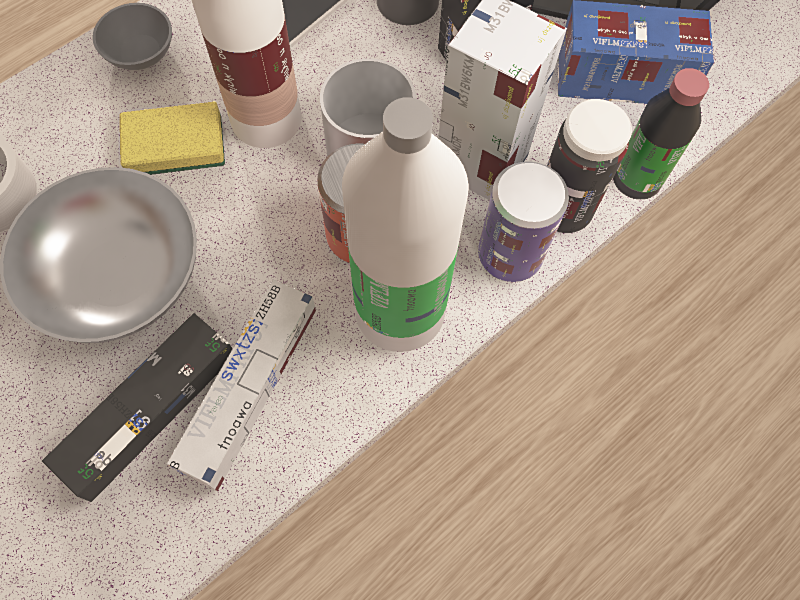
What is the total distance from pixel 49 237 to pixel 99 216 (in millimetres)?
51

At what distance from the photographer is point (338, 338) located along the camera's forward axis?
740 mm

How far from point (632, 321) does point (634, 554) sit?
0.500 m

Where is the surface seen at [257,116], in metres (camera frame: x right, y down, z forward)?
(-0.141, -0.182, 0.768)

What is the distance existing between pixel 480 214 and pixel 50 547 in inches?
19.80

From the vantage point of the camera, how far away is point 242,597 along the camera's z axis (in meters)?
1.503

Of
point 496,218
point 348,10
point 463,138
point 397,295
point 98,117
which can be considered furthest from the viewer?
point 348,10

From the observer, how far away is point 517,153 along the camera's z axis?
750mm

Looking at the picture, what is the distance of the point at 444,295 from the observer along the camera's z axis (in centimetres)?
65.6

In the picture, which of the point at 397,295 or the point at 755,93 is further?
the point at 755,93

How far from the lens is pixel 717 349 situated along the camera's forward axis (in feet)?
5.614

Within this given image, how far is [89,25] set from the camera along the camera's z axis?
202.7 centimetres

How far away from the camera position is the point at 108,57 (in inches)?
33.06

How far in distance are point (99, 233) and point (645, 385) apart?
1255 mm

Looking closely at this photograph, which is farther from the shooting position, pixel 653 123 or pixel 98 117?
pixel 98 117

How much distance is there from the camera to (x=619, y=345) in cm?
171.1

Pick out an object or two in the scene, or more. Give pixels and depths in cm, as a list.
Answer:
- box [243,386]: 68.1 cm

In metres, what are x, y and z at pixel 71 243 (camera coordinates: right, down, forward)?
(-0.324, -0.056, 0.764)
